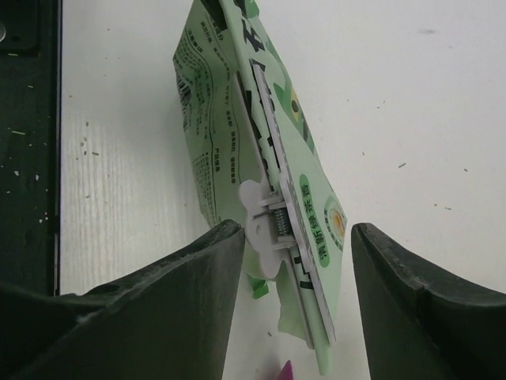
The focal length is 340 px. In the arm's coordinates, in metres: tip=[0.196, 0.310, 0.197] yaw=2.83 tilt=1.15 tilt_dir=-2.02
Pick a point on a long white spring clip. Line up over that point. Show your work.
Long white spring clip: pixel (263, 222)
Going straight down, the gripper lands at: (288, 234)
Error right in the picture ≈ -0.012 m
Error up in the picture ≈ 0.005 m
Picture right, in the arm's axes = (cos(yaw), sin(yaw)) = (cos(2.83), sin(2.83)) = (-0.952, 0.307)
Picture up, in the arm's axes = (-sin(yaw), cos(yaw)) = (-0.307, -0.952)
Move = error right * picture right + error up * picture up = -0.012 * (-0.952, 0.307) + 0.005 * (-0.307, -0.952) = (0.010, -0.008) m
New position = tip + move = (0.196, 0.310) + (0.010, -0.008) = (0.206, 0.302) m
Distance to move = sqrt(0.010^2 + (-0.008)^2) = 0.013 m
Already lined up (within 0.02 m)? 0.013 < 0.02, so yes
